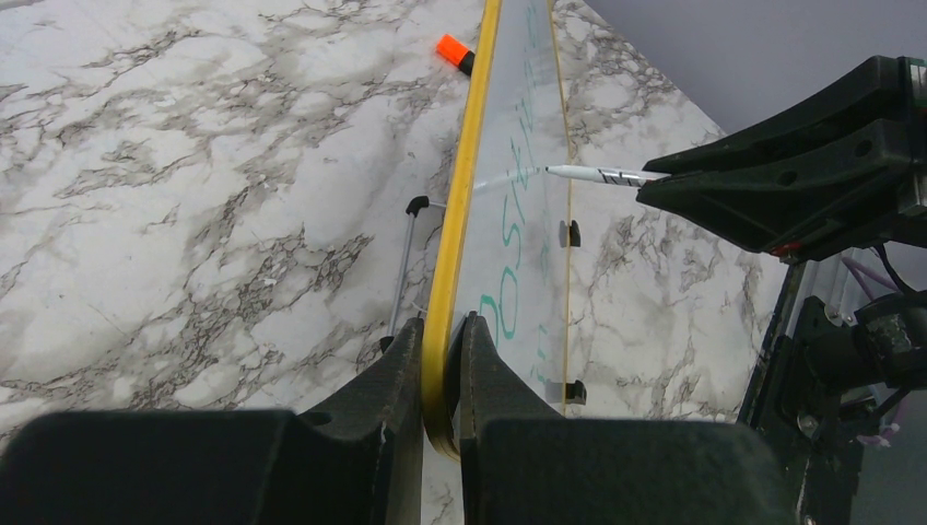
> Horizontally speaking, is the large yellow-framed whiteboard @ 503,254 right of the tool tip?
Yep.
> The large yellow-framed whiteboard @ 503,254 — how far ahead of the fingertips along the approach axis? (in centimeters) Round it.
Estimated 5 centimeters.
